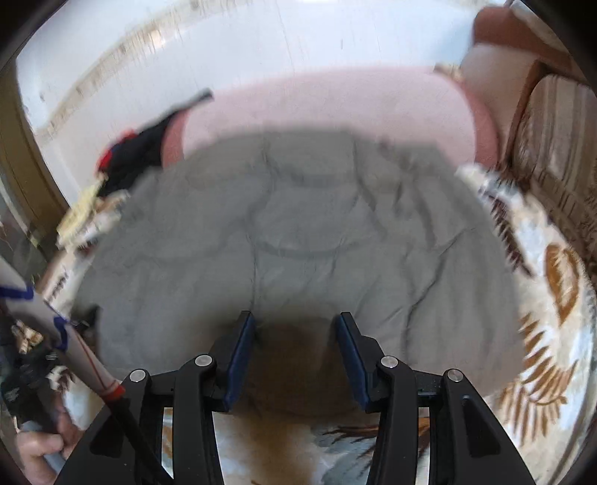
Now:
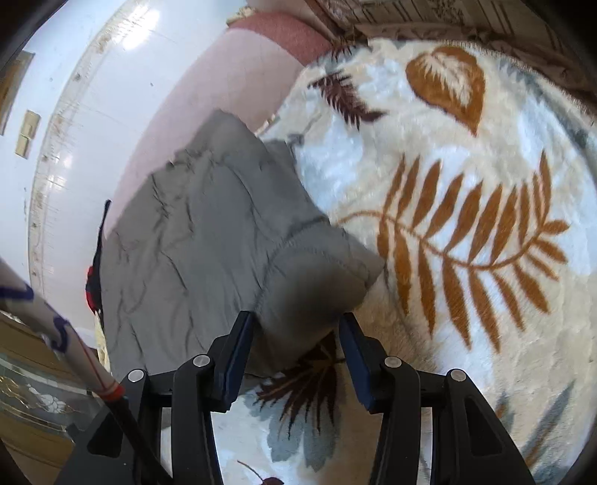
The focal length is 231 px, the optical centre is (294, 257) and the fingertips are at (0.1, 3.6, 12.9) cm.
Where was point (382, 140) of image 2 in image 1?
[527, 292]
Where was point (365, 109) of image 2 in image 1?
[524, 260]
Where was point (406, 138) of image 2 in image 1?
[538, 304]
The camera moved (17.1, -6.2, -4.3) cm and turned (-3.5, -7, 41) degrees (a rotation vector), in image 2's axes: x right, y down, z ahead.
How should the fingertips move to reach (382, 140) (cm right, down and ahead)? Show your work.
Same point in image 1: (527, 292)
Lens distortion: too large to triangulate
Estimated depth: about 17.2 cm
Right of the camera: about 7.7 cm
Down from the camera: about -10.3 cm
From the fingertips = (right, down, depth) - fingertips = (7.7, -10.3, 17.2) - (0.1, 3.6, 12.9) = (7.6, -13.9, 4.3) cm
Would the fingertips close on that exact spot? no
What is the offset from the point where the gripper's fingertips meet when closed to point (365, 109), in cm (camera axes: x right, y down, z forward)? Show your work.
Same point in image 1: (524, 260)
Lens distortion: too large to triangulate
Estimated depth: about 19.2 cm
Right of the camera: about 7.3 cm
Down from the camera: about -15.2 cm
From the fingertips = (right, down, depth) - fingertips = (7.3, -15.2, 19.2) - (0.1, 3.6, 12.9) = (7.2, -18.8, 6.3) cm
Would the fingertips close on that exact spot? no
